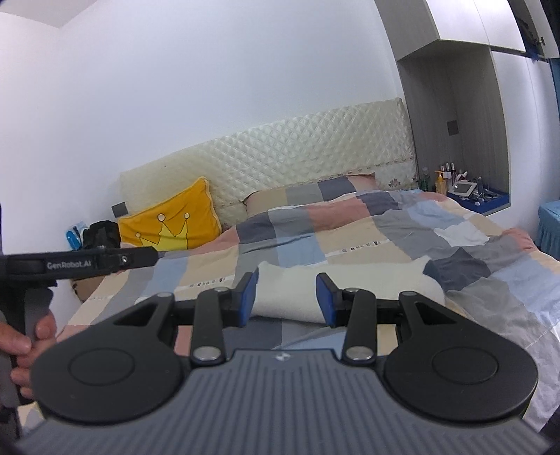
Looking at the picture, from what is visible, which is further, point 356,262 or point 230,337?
point 356,262

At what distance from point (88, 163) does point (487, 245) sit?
224.9 cm

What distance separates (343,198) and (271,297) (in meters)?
0.679

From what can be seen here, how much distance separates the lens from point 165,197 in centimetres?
139.8

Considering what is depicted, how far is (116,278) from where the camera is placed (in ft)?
3.455

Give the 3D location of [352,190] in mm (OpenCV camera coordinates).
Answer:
(324, -121, 1242)

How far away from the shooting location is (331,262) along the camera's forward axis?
0.835 m

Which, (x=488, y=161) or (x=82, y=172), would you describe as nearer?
(x=488, y=161)

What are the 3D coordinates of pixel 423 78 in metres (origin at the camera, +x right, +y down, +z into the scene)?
(0.831, -0.832, 1.253)

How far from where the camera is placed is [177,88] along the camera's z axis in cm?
134.3

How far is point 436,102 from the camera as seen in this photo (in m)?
1.300

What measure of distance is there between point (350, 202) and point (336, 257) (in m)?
0.335

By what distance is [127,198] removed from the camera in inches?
55.78

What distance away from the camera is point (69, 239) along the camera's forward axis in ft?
4.190

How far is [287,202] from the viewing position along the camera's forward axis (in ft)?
4.117

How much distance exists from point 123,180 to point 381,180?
157.5 cm

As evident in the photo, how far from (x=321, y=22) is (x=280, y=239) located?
4.275 ft

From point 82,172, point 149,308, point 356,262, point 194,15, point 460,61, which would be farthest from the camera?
point 82,172

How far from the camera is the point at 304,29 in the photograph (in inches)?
49.55

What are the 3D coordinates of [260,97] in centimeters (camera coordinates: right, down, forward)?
(-14.9, -67.8, 137.6)

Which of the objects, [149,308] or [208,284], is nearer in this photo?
[149,308]

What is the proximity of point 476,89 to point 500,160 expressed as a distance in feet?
1.401

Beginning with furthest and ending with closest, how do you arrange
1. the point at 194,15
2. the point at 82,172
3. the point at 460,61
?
the point at 82,172, the point at 194,15, the point at 460,61
